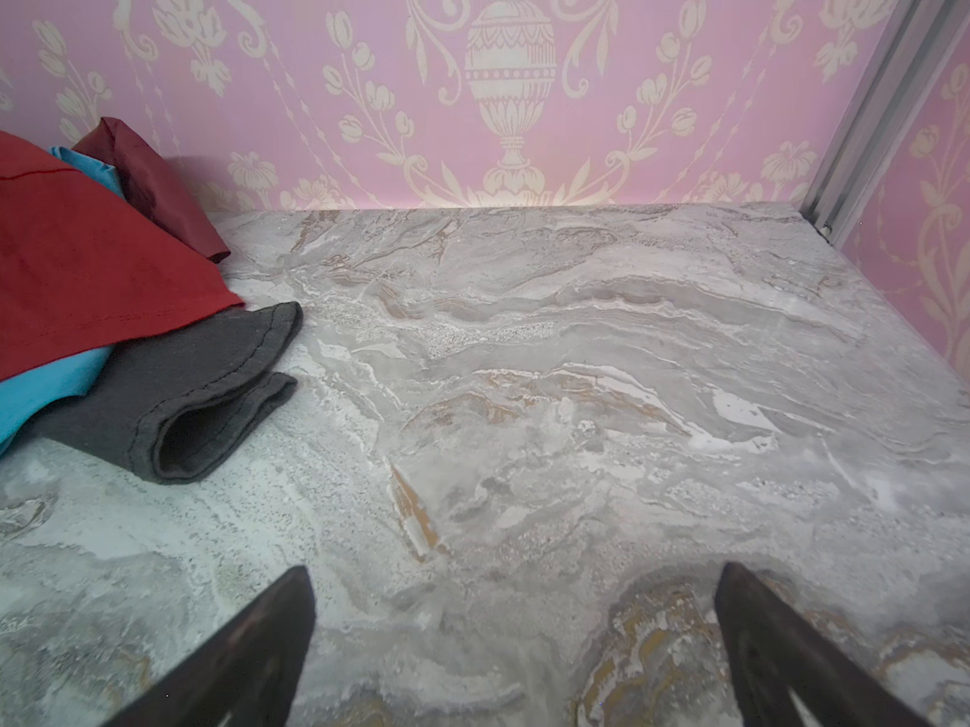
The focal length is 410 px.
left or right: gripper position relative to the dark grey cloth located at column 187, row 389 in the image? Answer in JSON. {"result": "right"}
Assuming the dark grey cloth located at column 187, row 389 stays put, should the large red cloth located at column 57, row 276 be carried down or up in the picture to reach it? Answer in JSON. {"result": "down"}
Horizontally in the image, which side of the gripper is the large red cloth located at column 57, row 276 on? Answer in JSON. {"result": "left"}
